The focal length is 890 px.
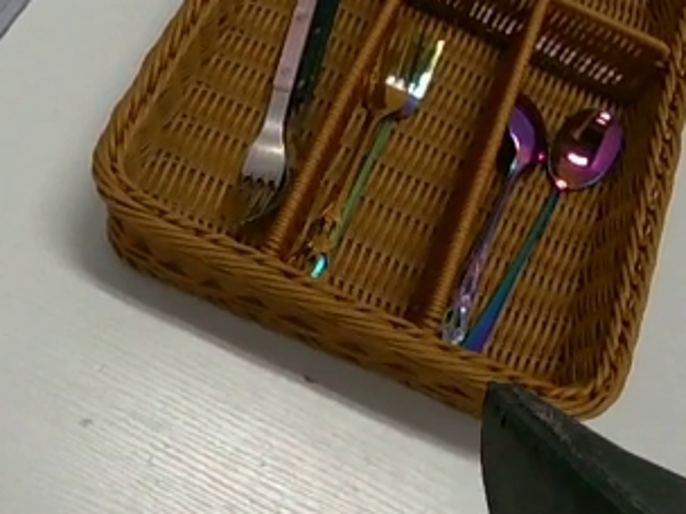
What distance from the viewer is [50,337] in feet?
1.47

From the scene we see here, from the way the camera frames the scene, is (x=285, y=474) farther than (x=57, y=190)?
No

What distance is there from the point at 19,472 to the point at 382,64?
33.2cm

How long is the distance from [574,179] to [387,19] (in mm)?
152

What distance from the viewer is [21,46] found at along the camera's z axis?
51.9 centimetres

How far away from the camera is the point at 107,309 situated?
46.1 cm

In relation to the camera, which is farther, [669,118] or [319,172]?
[669,118]

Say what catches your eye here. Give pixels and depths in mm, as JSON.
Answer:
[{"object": "rectangular brown woven wicker tray", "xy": [303, 294], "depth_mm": 428}, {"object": "gold fork", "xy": [382, 125], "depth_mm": 555}, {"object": "silver fork", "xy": [276, 113], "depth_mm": 529}]

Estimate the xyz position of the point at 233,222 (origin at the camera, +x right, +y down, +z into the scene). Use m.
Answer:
(-0.062, -0.019, 0.498)

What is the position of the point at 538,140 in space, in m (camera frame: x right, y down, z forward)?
(0.121, -0.072, 0.571)

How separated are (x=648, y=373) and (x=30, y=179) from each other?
0.38 meters

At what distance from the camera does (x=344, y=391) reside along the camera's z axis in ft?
1.57

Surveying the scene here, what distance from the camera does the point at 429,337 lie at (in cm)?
43.7

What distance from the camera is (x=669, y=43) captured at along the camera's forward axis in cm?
59.5

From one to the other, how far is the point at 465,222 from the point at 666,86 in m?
0.18

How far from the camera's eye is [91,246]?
47.5 centimetres

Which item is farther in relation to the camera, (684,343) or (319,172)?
(684,343)

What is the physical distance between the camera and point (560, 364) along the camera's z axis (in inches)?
20.05
